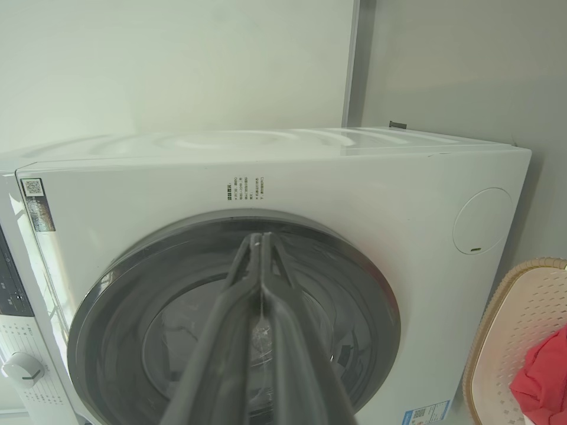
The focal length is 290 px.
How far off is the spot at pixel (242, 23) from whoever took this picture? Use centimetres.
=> Around 84.3cm.
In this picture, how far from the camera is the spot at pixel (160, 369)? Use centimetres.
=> Depth: 44.3cm.
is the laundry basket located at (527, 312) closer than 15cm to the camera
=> nope
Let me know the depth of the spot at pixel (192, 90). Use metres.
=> That's 0.881m.
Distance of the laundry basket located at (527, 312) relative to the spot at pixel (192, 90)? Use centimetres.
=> 91.5cm or so.
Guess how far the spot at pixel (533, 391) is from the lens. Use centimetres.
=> The camera is 36.2cm from the spot at pixel (533, 391).
